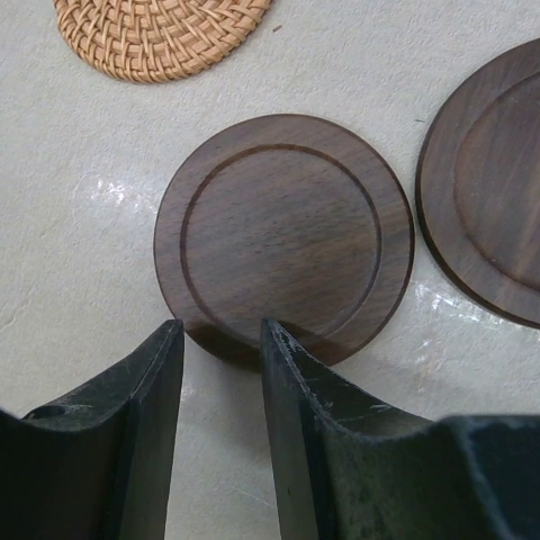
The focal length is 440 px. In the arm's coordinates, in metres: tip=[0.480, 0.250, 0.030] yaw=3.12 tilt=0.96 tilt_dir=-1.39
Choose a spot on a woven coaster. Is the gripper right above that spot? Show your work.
Woven coaster: at (133, 39)
Where the gripper would land: (225, 328)
Offset right in the image ≈ -0.036 m
Offset up in the image ≈ 0.110 m
Image right, in the arm's axes = (cos(yaw), sin(yaw)) = (cos(3.12), sin(3.12)) = (-1.000, 0.022)
Image up, in the arm's axes = (-sin(yaw), cos(yaw)) = (-0.022, -1.000)
Move = offset right × image right + offset up × image up = -0.036 × (-1.000, 0.022) + 0.110 × (-0.022, -1.000) = (0.034, -0.111) m
New position = tip + move = (0.480, 0.250) + (0.034, -0.111) = (0.514, 0.139) m
Length of the move = √(0.034² + (-0.111)²) = 0.116 m
Lined up (within 0.02 m)? 0.116 ≥ 0.02, so no
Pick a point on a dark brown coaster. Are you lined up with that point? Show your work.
Dark brown coaster: at (496, 174)
Where the gripper would land: (225, 328)
Offset right in the image ≈ 0.087 m
Offset up in the image ≈ 0.050 m
Image right, in the arm's axes = (cos(yaw), sin(yaw)) = (cos(3.12), sin(3.12)) = (-1.000, 0.022)
Image up, in the arm's axes = (-sin(yaw), cos(yaw)) = (-0.022, -1.000)
Move = offset right × image right + offset up × image up = 0.087 × (-1.000, 0.022) + 0.050 × (-0.022, -1.000) = (-0.088, -0.048) m
New position = tip + move = (0.480, 0.250) + (-0.088, -0.048) = (0.392, 0.202) m
Length of the move = √((-0.088)² + (-0.048)²) = 0.100 m
Lined up (within 0.02 m)? 0.100 ≥ 0.02, so no
